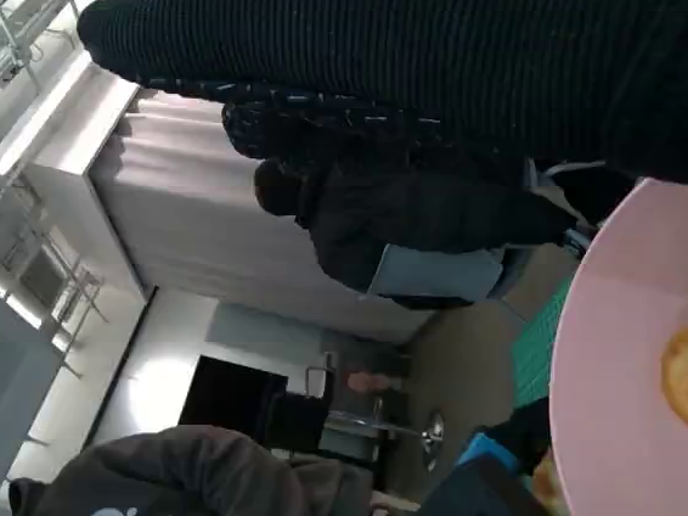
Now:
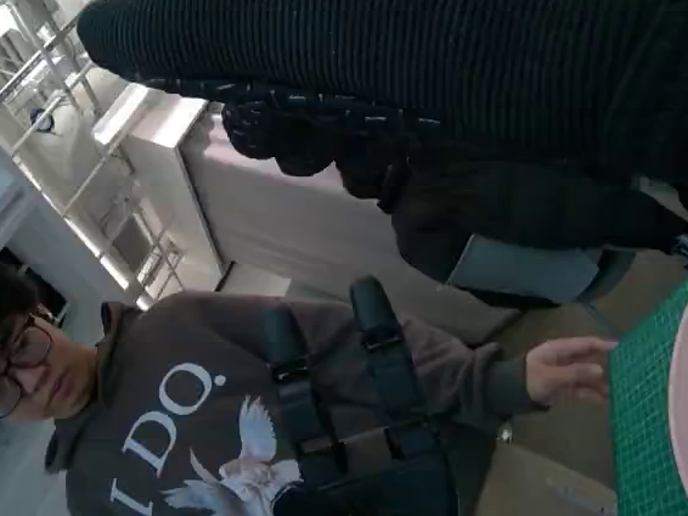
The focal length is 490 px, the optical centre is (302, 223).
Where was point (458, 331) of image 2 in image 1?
[385, 336]
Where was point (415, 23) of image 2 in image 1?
on the gripper
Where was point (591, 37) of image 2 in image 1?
on the gripper
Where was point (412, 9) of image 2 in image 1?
on the gripper
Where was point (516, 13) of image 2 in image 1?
on the gripper
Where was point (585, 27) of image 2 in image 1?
on the gripper
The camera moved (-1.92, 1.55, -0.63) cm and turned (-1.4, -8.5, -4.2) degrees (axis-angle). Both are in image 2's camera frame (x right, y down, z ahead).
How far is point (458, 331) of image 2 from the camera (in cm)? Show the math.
Same point in image 1: (385, 336)
Lens distortion: small
Corrected for the turn = (385, 336) rotated by (1.4, 8.5, 4.2) degrees = (453, 336)
Disparity in x = 453 - 458 = -5 px, too small to triangulate
Depth ≈ 164.9 cm
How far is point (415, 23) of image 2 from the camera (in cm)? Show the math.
Same point in image 1: it moves with the camera, so can't triangulate
Depth ≈ 6.8 cm
